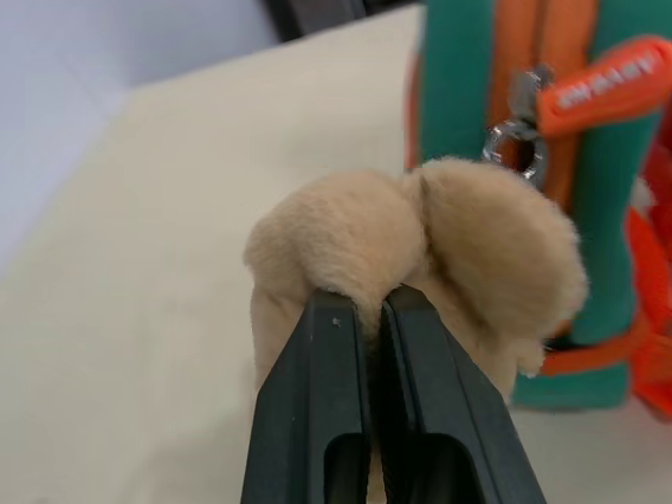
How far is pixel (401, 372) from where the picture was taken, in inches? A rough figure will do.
3 inches

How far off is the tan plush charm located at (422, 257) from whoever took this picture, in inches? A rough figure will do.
4 inches

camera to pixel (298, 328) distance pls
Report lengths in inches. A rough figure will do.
3 inches

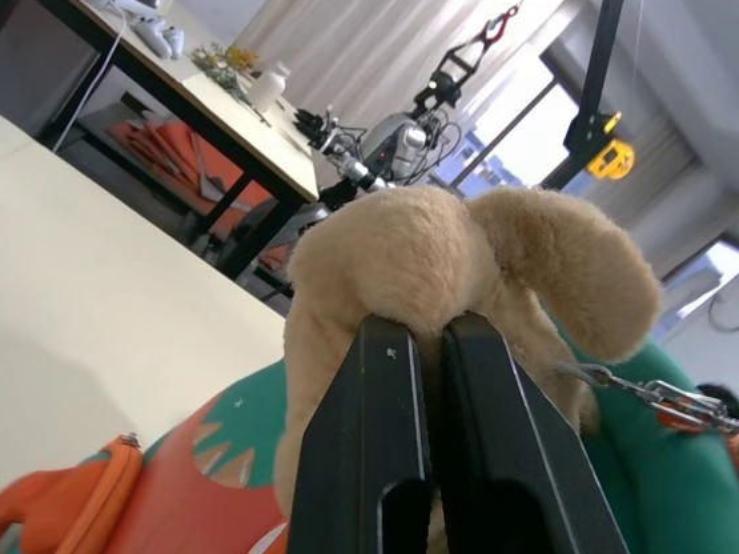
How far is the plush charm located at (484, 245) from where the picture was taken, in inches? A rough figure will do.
4 inches

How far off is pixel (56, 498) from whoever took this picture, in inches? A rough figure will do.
9 inches

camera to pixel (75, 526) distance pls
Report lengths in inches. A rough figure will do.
8 inches

